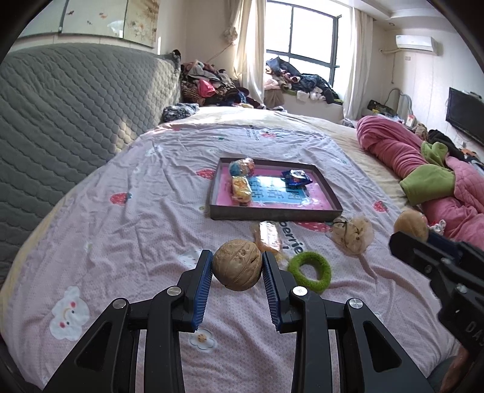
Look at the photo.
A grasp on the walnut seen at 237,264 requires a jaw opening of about 2.9 centimetres.
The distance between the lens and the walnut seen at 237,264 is 10.3 centimetres.
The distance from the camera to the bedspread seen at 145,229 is 33.3 centimetres.
